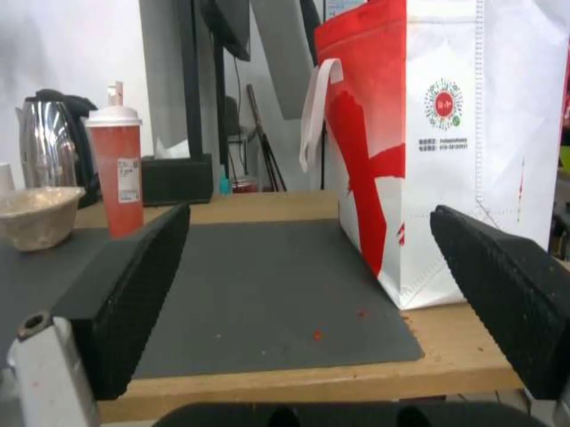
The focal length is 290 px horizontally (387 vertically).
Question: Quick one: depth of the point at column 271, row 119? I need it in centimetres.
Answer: 320.3 centimetres.

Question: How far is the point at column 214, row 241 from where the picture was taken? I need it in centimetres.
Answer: 57.4 centimetres.

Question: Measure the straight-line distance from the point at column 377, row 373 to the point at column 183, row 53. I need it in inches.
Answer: 37.3 inches.

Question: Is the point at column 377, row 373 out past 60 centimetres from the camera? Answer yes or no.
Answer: No.

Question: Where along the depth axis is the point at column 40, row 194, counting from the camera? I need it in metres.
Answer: 0.632 metres.

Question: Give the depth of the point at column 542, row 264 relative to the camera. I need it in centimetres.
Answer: 8.1 centimetres.

